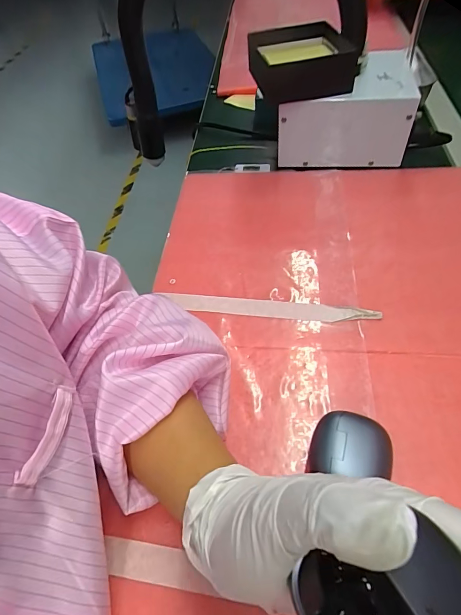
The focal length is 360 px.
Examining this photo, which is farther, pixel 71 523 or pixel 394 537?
pixel 71 523

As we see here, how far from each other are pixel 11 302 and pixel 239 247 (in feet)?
0.881

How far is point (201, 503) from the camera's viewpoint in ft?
0.562

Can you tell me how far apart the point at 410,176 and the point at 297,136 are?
146mm

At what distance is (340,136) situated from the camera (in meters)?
0.432

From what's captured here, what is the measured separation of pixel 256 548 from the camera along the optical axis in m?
0.128

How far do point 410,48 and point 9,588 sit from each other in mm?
674

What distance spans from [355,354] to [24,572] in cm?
25.5

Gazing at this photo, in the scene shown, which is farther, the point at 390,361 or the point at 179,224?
the point at 179,224

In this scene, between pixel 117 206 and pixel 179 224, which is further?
pixel 117 206

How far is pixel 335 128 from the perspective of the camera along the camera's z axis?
0.425 metres

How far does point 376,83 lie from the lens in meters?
0.424

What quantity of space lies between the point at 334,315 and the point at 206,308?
118mm

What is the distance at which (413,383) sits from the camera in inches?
11.14

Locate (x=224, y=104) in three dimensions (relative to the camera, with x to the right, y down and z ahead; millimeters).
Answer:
(-11, -358, 642)

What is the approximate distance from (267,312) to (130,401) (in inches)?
6.50

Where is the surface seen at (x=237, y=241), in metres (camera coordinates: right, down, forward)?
(0.008, -0.072, 0.396)

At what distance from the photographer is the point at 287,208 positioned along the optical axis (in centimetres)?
43.0

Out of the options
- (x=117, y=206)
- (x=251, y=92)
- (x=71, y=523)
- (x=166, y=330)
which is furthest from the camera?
(x=117, y=206)

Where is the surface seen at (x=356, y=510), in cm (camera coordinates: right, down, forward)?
(3.5, 5.6, 10.1)

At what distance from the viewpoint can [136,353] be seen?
220mm

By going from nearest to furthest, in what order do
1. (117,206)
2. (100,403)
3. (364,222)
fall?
(100,403) → (364,222) → (117,206)

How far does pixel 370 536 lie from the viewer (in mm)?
96
